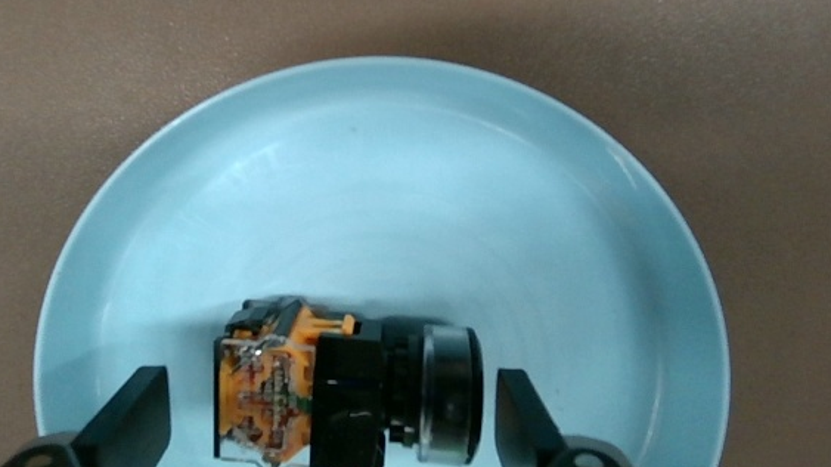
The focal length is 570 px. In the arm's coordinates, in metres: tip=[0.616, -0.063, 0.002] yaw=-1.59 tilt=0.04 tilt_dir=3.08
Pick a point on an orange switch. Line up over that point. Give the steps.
Orange switch: pixel (291, 392)
Going straight down, the gripper lands at: (331, 401)
Gap right in the image ≈ -0.007 m
Gap up in the image ≈ 0.016 m
Image right, in the arm's axes = (cos(yaw), sin(yaw)) = (cos(-1.59), sin(-1.59)) = (-0.019, -1.000)
Image up, in the arm's axes = (-sin(yaw), cos(yaw)) = (1.000, -0.019)
Move = gap right × image right + gap up × image up = -0.007 × (-0.019, -1.000) + 0.016 × (1.000, -0.019) = (0.016, 0.007) m
Goal = tip + move = (0.616, -0.063) + (0.016, 0.007) = (0.632, -0.056) m
Length of the move = √(0.016² + 0.007²) = 0.017 m
Lined up before moving (within 0.02 m)? 0.017 < 0.02, so yes
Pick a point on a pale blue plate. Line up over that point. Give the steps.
Pale blue plate: pixel (378, 181)
Going straight down, the gripper lands at: (331, 401)
Gap right in the image ≈ 0.015 m
Gap up in the image ≈ 0.064 m
Image right, in the arm's axes = (cos(yaw), sin(yaw)) = (cos(-1.59), sin(-1.59)) = (-0.019, -1.000)
Image up, in the arm's axes = (-sin(yaw), cos(yaw)) = (1.000, -0.019)
Move = gap right × image right + gap up × image up = 0.015 × (-0.019, -1.000) + 0.064 × (1.000, -0.019) = (0.064, -0.016) m
Goal = tip + move = (0.616, -0.063) + (0.064, -0.016) = (0.680, -0.079) m
Length of the move = √(0.064² + (-0.016)²) = 0.066 m
Lined up before moving (within 0.02 m)? 0.066 ≥ 0.02, so no
